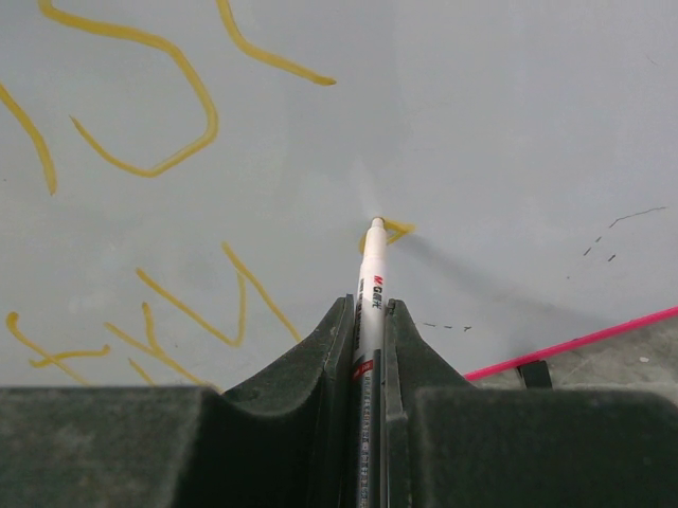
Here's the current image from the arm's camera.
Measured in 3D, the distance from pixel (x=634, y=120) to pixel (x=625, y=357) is 14.2 cm.
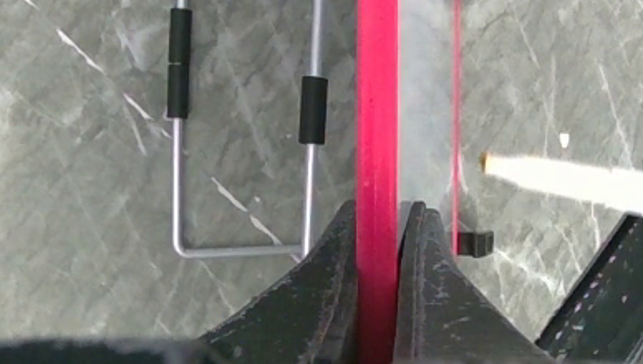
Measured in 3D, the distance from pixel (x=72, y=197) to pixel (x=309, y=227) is 11.4 cm.
